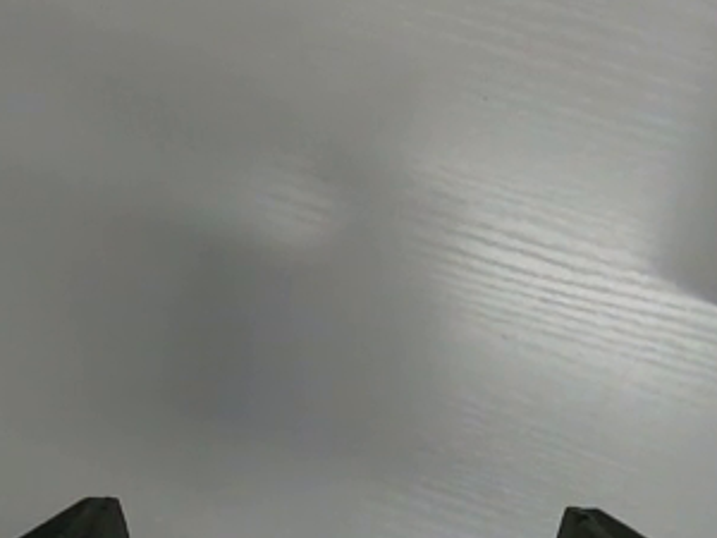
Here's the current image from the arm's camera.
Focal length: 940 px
The camera sees the spot at pixel column 84, row 125 at a depth of 302 mm.
The spot at pixel column 474, row 257 appears at a camera distance of 305 mm.
The spot at pixel column 598, row 204 has a depth from the camera of 304 mm.
The spot at pixel column 629, row 204 has a depth from the camera of 304 mm.
From the spot at pixel column 474, row 257 to the spot at pixel column 87, row 108 it is 130 mm.
In camera coordinates, the spot at pixel column 87, row 108 has a depth of 302 mm.
